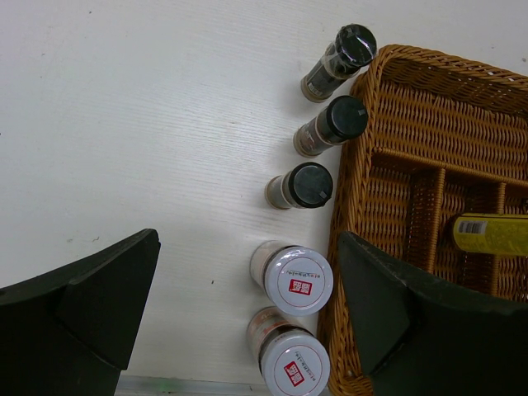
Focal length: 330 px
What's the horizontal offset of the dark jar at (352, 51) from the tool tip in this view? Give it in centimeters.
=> Estimate: 9.0 cm right.
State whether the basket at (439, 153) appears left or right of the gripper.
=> I'd say right.
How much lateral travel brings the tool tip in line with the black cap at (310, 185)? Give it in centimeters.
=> About 5.0 cm right, I think.
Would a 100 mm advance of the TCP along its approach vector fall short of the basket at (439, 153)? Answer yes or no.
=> Yes.
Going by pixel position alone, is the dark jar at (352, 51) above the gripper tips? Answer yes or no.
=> Yes.
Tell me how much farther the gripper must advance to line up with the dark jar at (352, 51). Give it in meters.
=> About 0.210 m along the axis.
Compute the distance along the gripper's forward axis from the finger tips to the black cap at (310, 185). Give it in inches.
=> Around 4.2 in to go.
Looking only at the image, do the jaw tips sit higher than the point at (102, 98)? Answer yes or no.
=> No.
